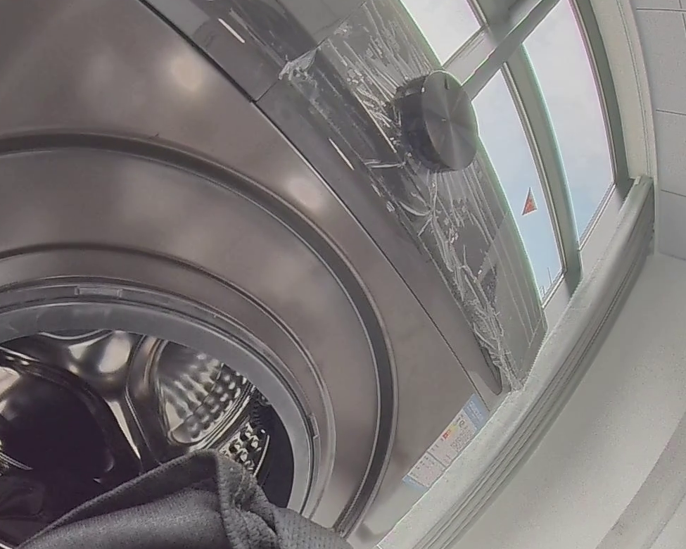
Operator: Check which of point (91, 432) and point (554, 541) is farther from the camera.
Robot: Point (554, 541) sits farther back.
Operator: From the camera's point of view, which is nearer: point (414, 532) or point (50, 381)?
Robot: The closer one is point (50, 381).
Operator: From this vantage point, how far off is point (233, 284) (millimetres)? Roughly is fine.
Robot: It's roughly 192 millimeters from the lens.
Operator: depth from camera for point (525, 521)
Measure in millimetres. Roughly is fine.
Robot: The camera is 1845 millimeters from point (525, 521).
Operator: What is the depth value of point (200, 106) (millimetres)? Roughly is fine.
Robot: Looks like 155 millimeters.
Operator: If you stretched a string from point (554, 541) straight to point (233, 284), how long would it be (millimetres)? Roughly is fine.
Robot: ~2538 millimeters
